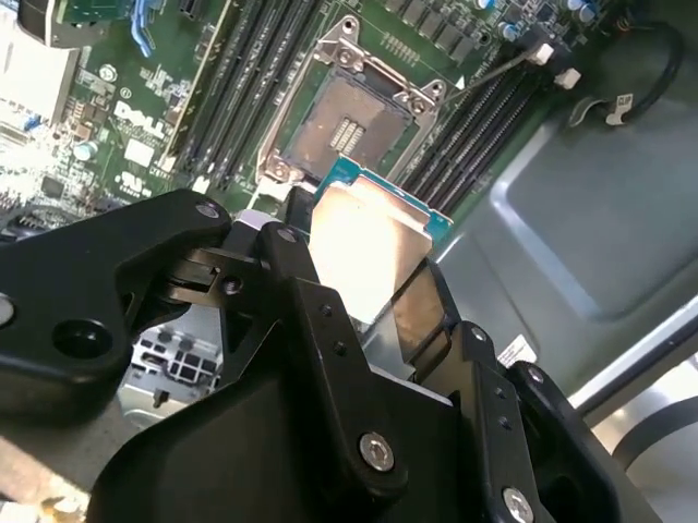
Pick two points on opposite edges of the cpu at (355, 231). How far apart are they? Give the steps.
Physical span ≈ 4.2 cm
Opposite edges: (317, 200), (409, 276)
Span in pixels = √((409 − 317)² + (276 − 200)²) = 119 px
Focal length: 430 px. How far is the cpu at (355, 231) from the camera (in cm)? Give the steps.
Depth = focal length × physical span / span in pixels = 430 × 4.2 / 119 = 15.2 cm
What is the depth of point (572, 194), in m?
0.21
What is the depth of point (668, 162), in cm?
16.7
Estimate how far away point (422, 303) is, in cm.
14.1
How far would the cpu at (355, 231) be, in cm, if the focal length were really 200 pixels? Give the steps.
Depth = focal length × physical span / span in pixels = 200 × 4.2 / 119 = 7.1 cm
